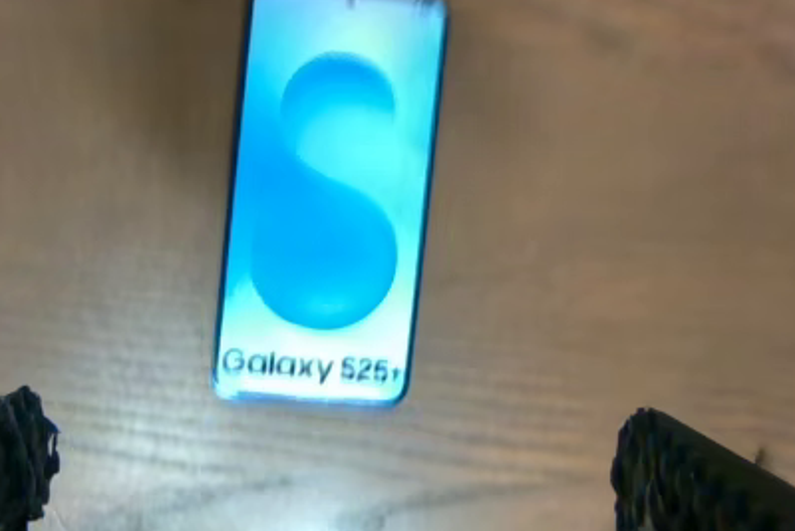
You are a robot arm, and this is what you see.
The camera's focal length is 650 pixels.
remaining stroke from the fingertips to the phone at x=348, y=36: 172 millimeters
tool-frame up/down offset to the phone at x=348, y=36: 27 millimeters up
